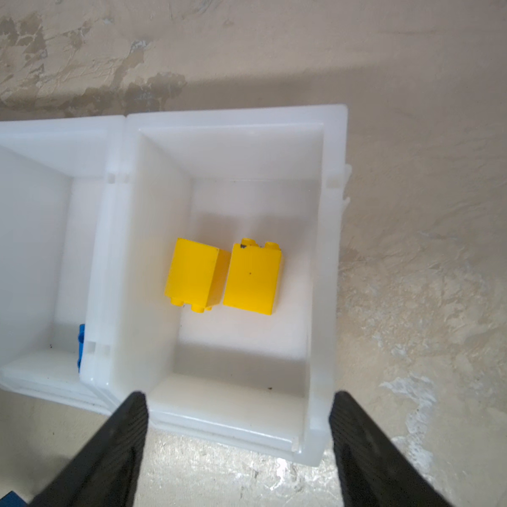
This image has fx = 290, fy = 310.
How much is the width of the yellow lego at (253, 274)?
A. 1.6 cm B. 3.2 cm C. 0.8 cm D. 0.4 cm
B
